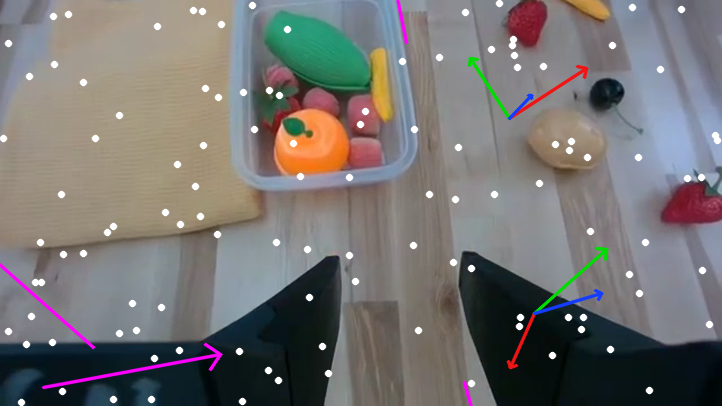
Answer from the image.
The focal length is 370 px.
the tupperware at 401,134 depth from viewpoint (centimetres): 24.9
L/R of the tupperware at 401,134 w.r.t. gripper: right
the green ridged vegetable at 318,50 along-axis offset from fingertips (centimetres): 20.3
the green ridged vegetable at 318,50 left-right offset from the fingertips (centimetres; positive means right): -4.6
